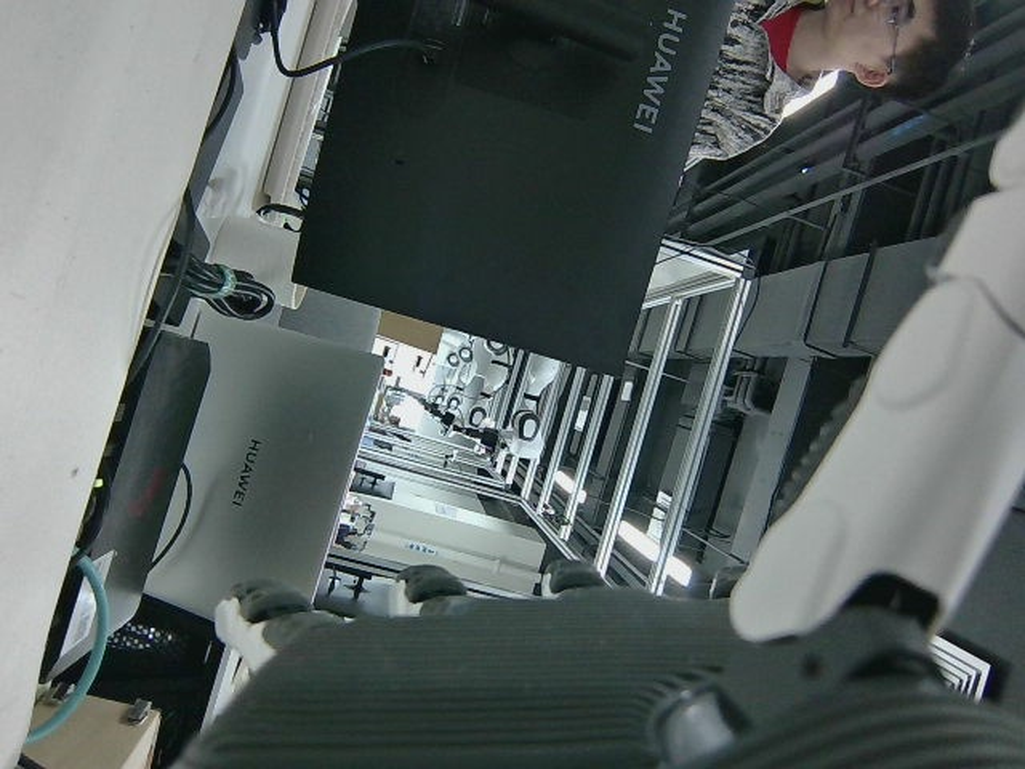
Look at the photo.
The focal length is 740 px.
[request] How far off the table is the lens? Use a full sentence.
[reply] The camera is 154 millimetres above the table.
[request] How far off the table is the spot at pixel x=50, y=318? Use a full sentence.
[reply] Measured up from the table, the spot at pixel x=50, y=318 is at 0 millimetres.
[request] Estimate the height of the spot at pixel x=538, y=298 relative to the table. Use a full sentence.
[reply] Measured up from the table, the spot at pixel x=538, y=298 is at 247 millimetres.
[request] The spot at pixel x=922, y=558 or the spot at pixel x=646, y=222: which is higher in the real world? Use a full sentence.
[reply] Of the spot at pixel x=922, y=558 and the spot at pixel x=646, y=222, the spot at pixel x=646, y=222 is higher.
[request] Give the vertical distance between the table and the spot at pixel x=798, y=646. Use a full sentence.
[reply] Measured up from the table, the spot at pixel x=798, y=646 is at 204 millimetres.
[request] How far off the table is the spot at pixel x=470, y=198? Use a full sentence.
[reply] Relative to the table, the height of the spot at pixel x=470, y=198 is 164 millimetres.
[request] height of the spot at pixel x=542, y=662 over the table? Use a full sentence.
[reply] Measured up from the table, the spot at pixel x=542, y=662 is at 180 millimetres.
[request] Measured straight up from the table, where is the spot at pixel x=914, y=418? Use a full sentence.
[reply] The spot at pixel x=914, y=418 is 213 millimetres above the table.
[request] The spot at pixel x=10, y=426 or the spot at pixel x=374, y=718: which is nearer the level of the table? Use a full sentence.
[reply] Of the spot at pixel x=10, y=426 and the spot at pixel x=374, y=718, the spot at pixel x=10, y=426 is lower.
